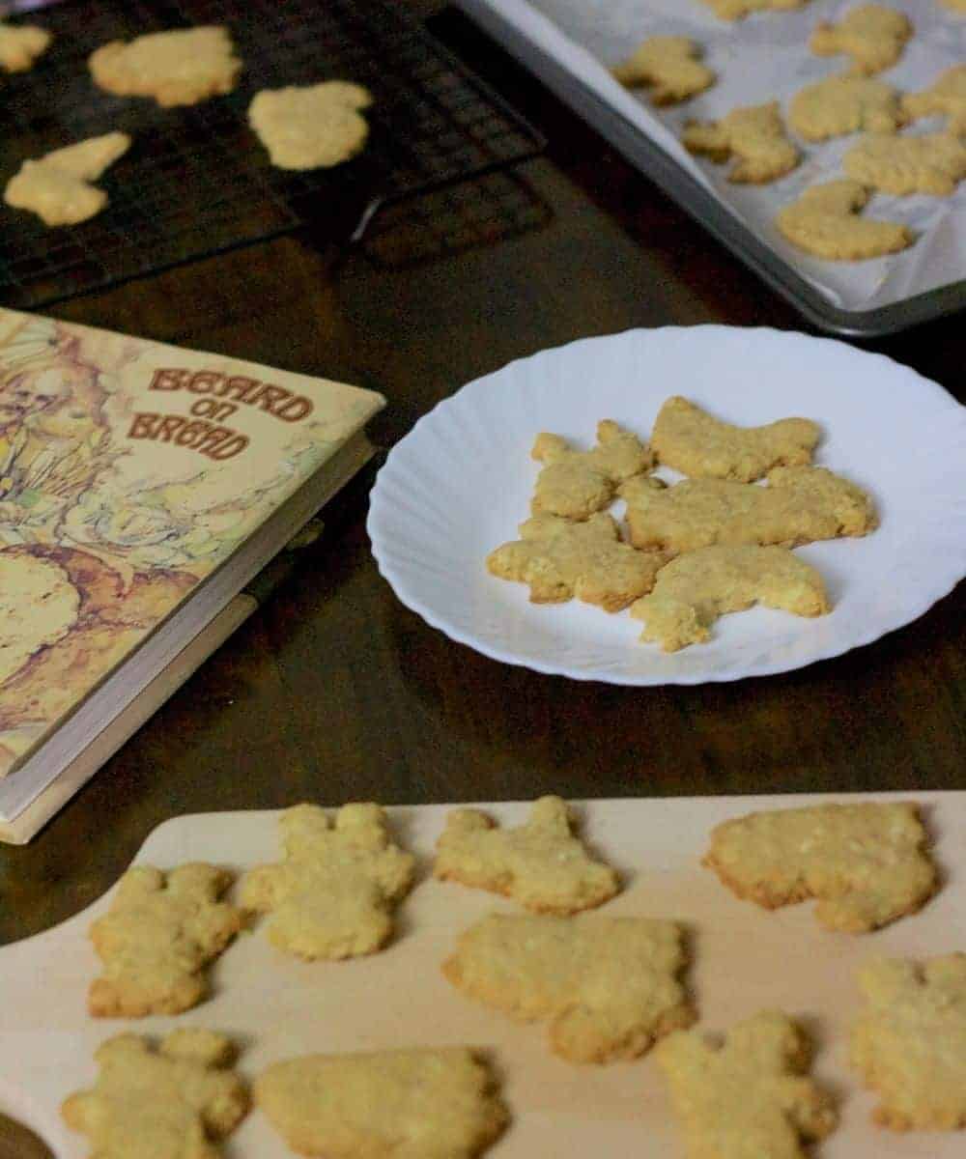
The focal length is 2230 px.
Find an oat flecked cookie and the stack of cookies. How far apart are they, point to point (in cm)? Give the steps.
Oat flecked cookie: at (748, 511), depth ≈ 72.8 cm
Stack of cookies: at (684, 522), depth ≈ 72.5 cm
Gap in the image plane ≈ 2.1 cm
Depth gap = 72.8 − 72.5 = 0.3 cm
Distance = √(gap in the image plane² + depth gap²) = √(2.1² + 0.3²) = 2.1 cm
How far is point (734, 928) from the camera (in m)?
0.615
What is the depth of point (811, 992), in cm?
60.0
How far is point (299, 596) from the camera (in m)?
0.744
